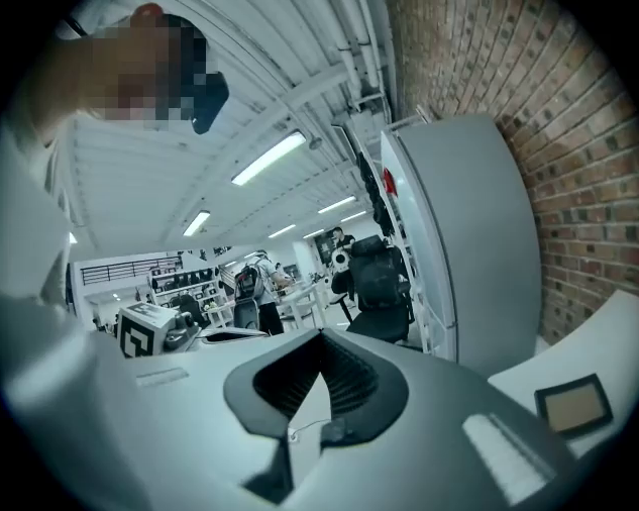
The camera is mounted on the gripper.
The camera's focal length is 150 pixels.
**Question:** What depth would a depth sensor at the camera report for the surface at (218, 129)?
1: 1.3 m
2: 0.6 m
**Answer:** 1

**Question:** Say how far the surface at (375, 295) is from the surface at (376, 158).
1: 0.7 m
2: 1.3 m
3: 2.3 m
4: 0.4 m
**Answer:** 2

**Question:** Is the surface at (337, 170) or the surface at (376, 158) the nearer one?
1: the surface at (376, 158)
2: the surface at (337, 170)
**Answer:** 1

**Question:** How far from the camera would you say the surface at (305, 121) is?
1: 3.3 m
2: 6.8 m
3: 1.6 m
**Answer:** 3

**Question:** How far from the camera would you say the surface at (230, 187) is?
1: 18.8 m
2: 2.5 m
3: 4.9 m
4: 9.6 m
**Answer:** 2

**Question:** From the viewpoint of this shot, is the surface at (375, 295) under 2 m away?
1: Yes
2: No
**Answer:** 1

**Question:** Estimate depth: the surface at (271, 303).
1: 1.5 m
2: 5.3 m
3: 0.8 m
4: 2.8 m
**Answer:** 1

